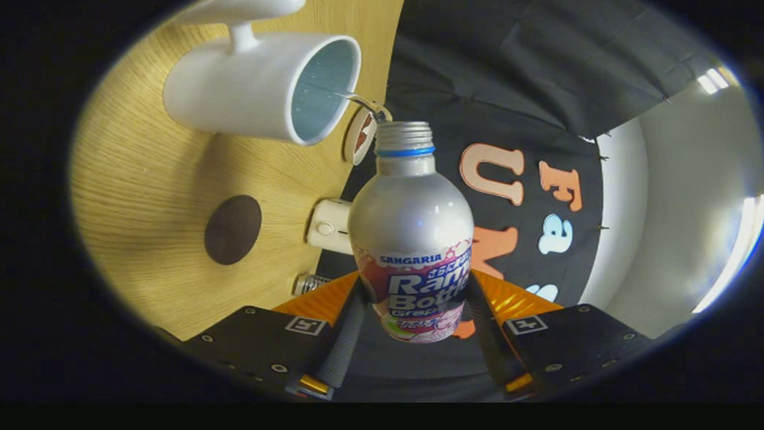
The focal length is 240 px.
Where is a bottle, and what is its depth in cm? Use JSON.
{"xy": [409, 212], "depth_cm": 9.7}
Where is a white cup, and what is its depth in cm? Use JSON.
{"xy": [249, 84], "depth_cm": 7.1}
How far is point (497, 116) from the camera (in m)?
0.911
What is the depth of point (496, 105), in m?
0.898
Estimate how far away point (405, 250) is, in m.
0.097
